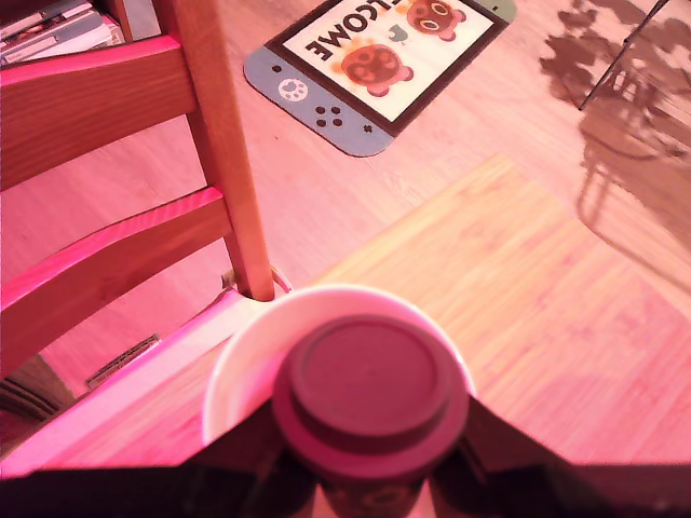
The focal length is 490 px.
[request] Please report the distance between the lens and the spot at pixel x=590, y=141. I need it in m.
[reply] 1.377 metres
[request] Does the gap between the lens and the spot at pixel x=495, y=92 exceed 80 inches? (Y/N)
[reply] N
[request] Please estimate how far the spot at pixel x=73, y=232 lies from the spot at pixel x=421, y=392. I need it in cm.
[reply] 113.6 centimetres
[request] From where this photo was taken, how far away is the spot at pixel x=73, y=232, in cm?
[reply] 104.1 centimetres
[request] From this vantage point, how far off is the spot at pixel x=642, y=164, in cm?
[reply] 136.6 centimetres
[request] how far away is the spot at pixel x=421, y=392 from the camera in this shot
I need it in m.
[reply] 0.077 metres
